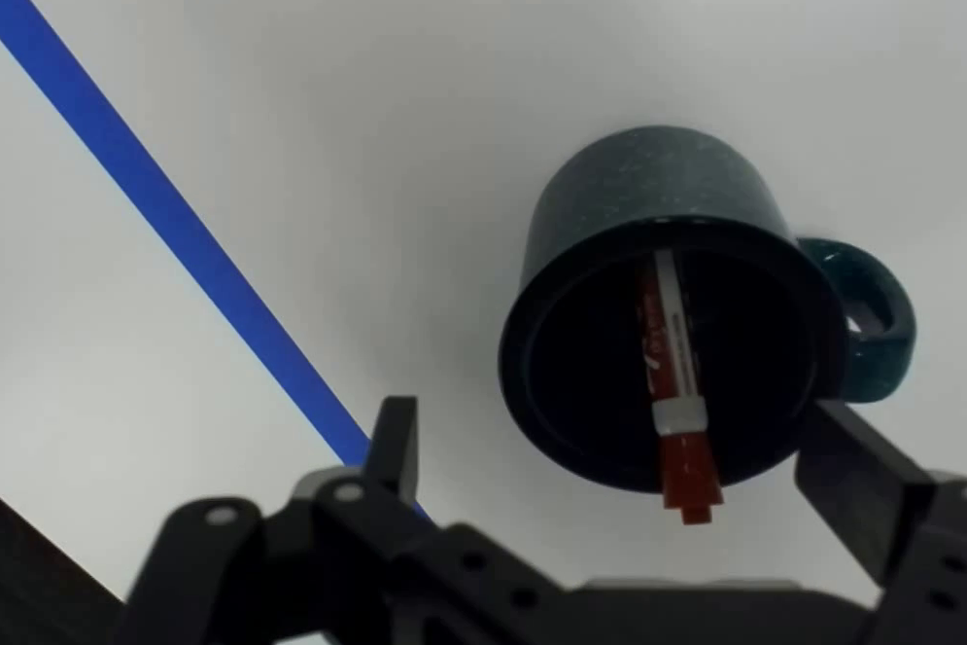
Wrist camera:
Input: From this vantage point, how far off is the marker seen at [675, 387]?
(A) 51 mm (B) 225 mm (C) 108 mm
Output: B
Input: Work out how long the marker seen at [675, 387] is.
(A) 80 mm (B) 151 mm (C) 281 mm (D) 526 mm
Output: A
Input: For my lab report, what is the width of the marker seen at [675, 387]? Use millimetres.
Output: 15 mm
